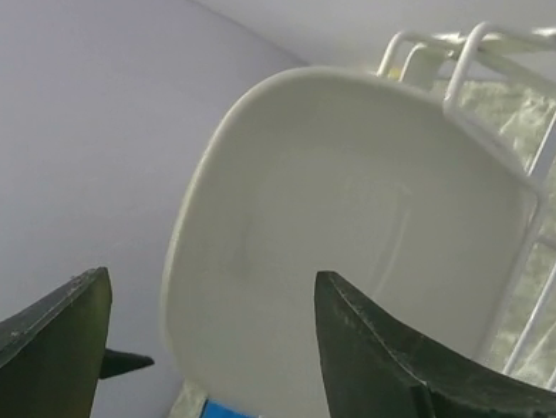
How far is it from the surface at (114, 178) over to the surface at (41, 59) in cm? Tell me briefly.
The distance is about 19.5 cm.
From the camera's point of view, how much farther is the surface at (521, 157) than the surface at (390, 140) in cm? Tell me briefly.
Looks like 27.4 cm.
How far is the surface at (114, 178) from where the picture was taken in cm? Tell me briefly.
Maybe 82.1 cm.
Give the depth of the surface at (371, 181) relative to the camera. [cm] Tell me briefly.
That's 17.7 cm.
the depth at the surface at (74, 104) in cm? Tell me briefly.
It's about 77.7 cm away.
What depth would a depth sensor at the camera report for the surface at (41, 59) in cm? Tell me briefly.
I'd estimate 74.9 cm.
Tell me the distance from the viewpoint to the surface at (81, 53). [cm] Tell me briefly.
76.4 cm, roughly.
